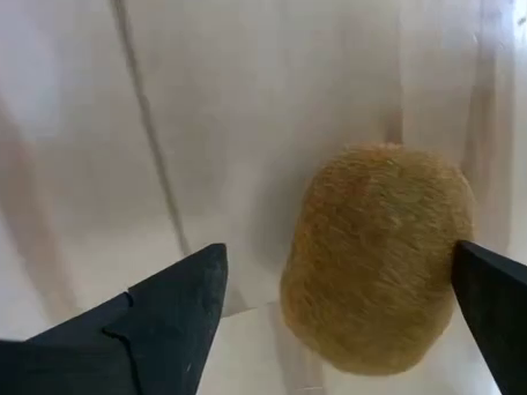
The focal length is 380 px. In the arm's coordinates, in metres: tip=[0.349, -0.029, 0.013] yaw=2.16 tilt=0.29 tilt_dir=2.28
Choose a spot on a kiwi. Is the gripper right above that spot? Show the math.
Kiwi: at (375, 258)
Spot straight below the gripper: (348, 262)
Offset right in the image ≈ 0.003 m
Offset up in the image ≈ 0.005 m
Image right, in the arm's axes = (cos(yaw), sin(yaw)) = (cos(2.16), sin(2.16)) = (-0.556, 0.831)
Image up, in the arm's axes = (-sin(yaw), cos(yaw)) = (-0.831, -0.556)
Move = offset right × image right + offset up × image up = 0.003 × (-0.556, 0.831) + 0.005 × (-0.831, -0.556) = (-0.006, 0.000) m
Goal = tip + move = (0.349, -0.029) + (-0.006, 0.000) = (0.343, -0.029) m
Distance to move = √((-0.006)² + 0.000²) = 0.006 m
Lined up (within 0.02 m)? 0.006 < 0.02, so yes
